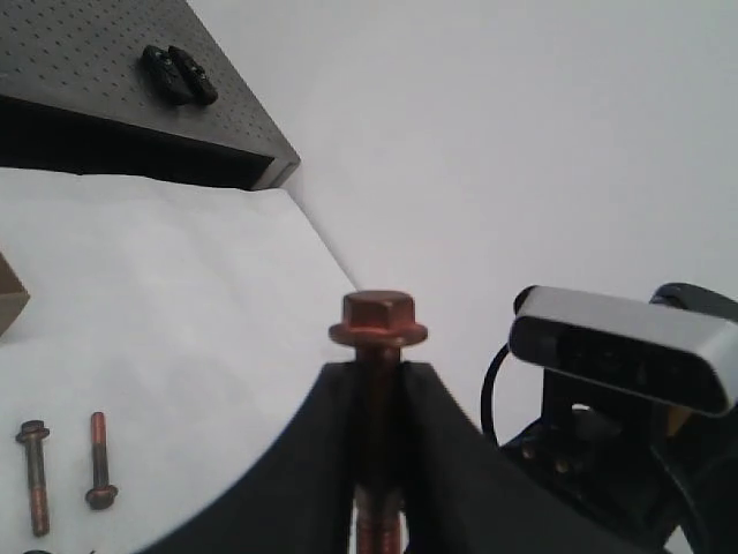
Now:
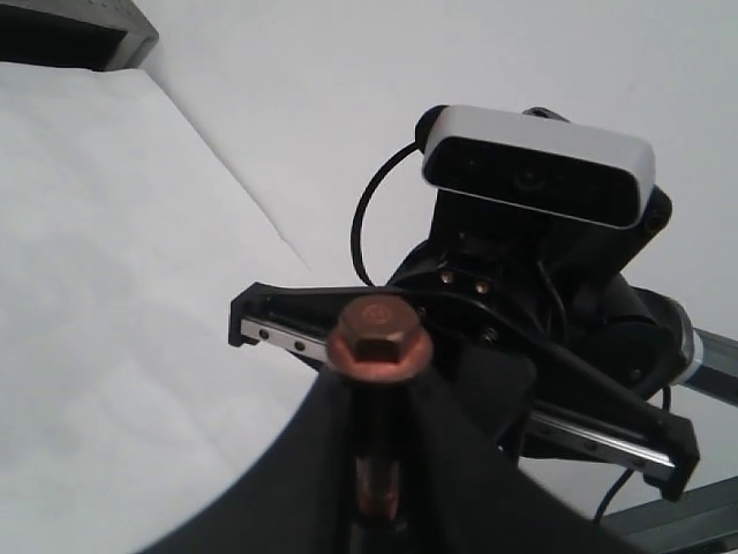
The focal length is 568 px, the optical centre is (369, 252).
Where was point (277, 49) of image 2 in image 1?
[403, 173]
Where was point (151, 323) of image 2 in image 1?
[271, 426]
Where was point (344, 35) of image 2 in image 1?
[467, 162]
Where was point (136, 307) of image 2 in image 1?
[259, 409]
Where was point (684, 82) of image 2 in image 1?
out of view
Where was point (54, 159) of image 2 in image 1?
[205, 267]
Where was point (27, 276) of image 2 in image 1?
[171, 372]
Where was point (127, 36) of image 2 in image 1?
[274, 161]
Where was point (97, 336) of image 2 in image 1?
[223, 434]
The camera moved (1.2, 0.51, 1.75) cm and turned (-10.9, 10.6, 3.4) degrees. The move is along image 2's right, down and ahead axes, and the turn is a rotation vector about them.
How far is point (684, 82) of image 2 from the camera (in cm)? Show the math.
Match in image 1: out of view, so can't triangulate
Estimated depth ~ 61.7 cm
